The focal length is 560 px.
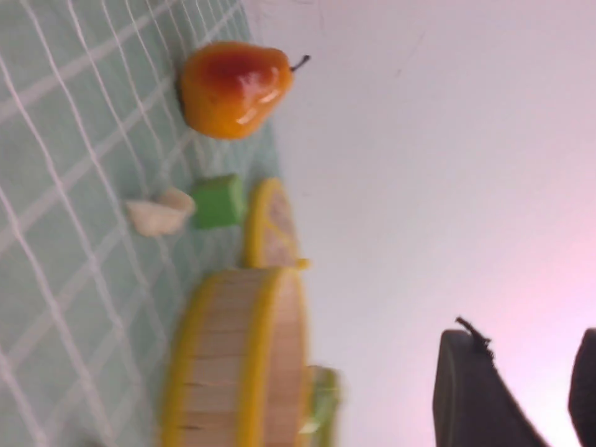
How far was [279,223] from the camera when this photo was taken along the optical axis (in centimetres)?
66.8

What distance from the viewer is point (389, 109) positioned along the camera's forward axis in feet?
2.489

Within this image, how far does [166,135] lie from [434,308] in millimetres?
595

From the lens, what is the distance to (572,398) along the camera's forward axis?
0.117 meters

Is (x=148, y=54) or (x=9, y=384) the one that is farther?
(x=148, y=54)

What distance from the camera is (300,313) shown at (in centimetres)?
56.7

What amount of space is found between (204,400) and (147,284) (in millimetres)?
89

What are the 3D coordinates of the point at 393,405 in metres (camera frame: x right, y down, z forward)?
(0.173, 0.329, 1.004)

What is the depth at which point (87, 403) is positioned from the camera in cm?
29.2

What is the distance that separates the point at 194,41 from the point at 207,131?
5.11 inches

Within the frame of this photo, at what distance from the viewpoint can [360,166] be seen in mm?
804

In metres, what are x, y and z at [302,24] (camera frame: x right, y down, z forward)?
(0.006, -0.254, 0.720)

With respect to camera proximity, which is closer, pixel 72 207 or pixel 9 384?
pixel 9 384

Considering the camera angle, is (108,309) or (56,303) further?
(108,309)

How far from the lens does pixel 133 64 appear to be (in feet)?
1.312

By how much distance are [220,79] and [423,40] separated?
37.2 centimetres

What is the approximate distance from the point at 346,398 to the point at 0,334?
2.806 ft

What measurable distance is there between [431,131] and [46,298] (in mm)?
601

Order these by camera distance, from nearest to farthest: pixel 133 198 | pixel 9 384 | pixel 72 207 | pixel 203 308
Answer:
pixel 9 384 < pixel 72 207 < pixel 133 198 < pixel 203 308

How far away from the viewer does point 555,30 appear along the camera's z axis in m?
0.682

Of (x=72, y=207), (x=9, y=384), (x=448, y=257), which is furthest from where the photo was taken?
(x=448, y=257)

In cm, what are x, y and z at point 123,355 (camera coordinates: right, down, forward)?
(-10.2, 7.8, 33.2)

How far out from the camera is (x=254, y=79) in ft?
1.421
